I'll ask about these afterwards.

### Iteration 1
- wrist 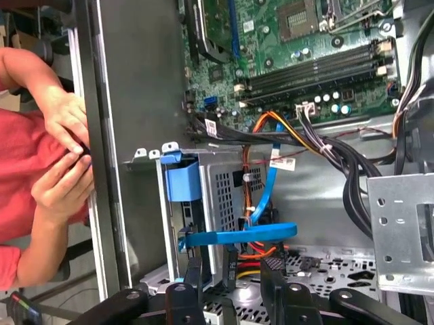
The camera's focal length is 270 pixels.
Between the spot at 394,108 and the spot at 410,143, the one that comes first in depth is the spot at 410,143.
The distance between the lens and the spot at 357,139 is 0.28 meters.
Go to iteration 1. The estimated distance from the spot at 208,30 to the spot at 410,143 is 0.21 meters.

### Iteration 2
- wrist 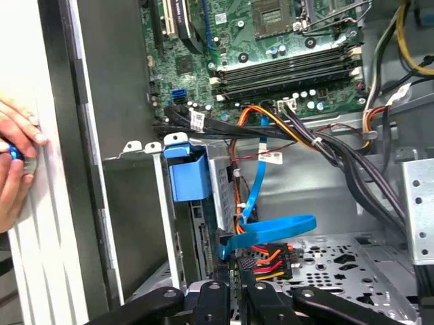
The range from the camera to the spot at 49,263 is 0.41 meters.

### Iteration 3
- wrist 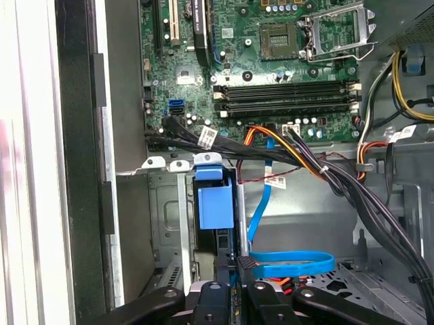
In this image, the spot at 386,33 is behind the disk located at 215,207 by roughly 0.09 meters.
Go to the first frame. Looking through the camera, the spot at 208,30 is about 0.28 meters away.
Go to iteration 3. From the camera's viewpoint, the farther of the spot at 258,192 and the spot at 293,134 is the spot at 258,192.
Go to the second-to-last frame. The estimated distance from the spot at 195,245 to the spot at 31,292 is 0.39 meters.
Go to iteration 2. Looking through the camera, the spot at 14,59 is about 0.41 meters away.
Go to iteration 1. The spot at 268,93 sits 0.31 meters from the camera.
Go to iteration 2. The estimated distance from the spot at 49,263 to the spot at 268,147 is 0.38 meters.
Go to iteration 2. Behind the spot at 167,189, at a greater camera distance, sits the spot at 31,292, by 0.23 meters.
